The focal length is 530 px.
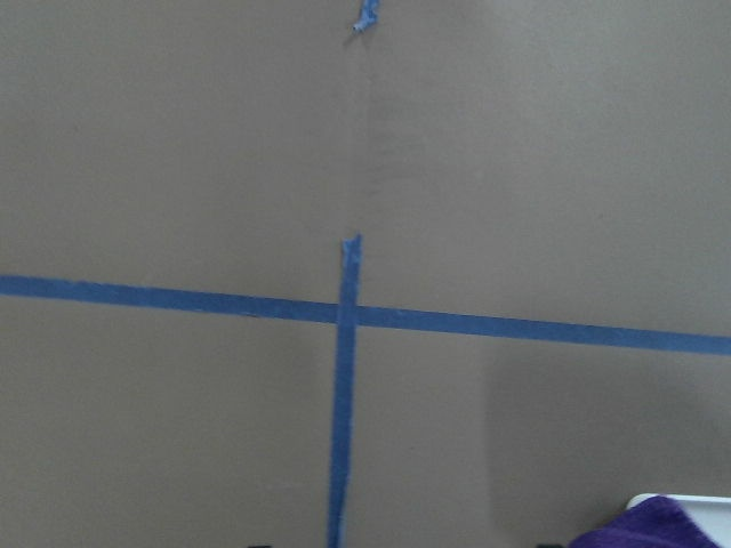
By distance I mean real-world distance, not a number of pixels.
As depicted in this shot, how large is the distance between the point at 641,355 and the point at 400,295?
133mm

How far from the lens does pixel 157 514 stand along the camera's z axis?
0.262 m

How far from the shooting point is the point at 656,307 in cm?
28.8

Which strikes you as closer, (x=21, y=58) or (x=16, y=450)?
(x=16, y=450)

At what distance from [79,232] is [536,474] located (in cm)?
27.1

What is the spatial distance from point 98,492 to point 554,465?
0.755ft

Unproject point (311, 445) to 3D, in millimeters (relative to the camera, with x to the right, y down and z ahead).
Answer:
(-28, 86, 269)

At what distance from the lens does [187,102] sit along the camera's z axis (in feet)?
0.985

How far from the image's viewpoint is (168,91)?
0.987 ft

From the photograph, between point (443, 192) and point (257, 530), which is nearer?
point (257, 530)

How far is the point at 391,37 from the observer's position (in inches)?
12.21

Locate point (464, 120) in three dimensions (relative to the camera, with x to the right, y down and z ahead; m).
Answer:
(0.057, -0.090, 0.307)

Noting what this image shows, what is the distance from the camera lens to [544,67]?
315 mm

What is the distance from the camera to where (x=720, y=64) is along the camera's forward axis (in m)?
0.318

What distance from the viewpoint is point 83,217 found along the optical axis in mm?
285

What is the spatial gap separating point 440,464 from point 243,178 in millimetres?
184

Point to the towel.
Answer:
(674, 534)

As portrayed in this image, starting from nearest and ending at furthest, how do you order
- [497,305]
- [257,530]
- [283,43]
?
[257,530]
[497,305]
[283,43]
